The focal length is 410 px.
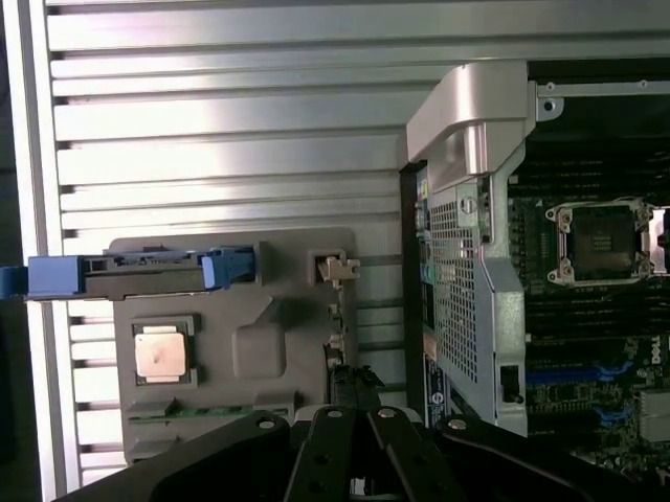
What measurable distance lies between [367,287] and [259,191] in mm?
133

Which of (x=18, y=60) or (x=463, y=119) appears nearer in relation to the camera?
(x=463, y=119)

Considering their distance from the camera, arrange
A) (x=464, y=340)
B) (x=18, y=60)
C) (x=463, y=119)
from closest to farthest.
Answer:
(x=463, y=119) → (x=464, y=340) → (x=18, y=60)

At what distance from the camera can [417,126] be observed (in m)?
0.291

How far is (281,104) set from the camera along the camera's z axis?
37.2cm

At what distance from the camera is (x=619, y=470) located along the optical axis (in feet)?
1.232

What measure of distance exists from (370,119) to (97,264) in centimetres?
25.7

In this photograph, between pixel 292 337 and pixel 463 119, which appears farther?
pixel 292 337

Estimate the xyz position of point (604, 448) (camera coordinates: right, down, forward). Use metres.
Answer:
(0.248, 0.177, 0.373)

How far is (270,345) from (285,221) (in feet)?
0.547

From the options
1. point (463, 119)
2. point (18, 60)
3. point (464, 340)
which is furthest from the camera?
point (18, 60)

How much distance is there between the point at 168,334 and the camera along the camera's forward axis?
354 mm

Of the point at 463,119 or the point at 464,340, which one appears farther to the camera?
the point at 464,340

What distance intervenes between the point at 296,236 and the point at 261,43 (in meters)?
0.177

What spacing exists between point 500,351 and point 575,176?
229mm

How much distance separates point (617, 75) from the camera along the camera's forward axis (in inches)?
8.33

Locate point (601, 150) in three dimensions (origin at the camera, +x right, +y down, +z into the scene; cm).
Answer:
(23.7, -9.4, 36.2)

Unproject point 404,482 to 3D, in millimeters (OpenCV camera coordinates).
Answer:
(13, 42, 75)

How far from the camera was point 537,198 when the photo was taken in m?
0.363

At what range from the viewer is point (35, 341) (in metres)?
0.371

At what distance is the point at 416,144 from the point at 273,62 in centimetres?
16.4

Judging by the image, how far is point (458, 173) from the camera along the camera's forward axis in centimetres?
25.8

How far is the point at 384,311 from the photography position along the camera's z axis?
383mm
